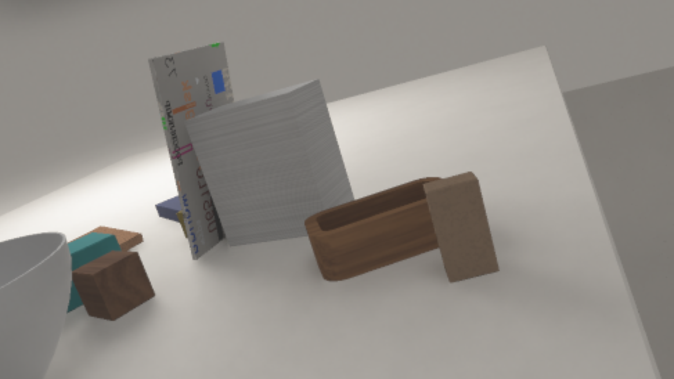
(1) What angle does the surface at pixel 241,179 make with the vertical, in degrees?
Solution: ~0°
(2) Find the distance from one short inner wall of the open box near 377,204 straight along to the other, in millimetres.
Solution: ~85 millimetres
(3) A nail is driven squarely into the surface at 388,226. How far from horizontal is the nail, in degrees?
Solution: ~0°
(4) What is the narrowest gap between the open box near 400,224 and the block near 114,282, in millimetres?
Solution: ~135 millimetres
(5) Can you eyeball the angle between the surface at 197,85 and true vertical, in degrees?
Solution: ~11°
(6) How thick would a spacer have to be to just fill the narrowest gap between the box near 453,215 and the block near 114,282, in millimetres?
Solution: ~235 millimetres
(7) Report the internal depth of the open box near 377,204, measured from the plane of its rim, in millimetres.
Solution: ~24 millimetres
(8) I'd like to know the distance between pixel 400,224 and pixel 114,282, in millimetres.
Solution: ~218 millimetres
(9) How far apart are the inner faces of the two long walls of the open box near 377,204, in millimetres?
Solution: ~42 millimetres
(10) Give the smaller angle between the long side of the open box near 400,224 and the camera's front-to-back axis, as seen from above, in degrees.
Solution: ~84°
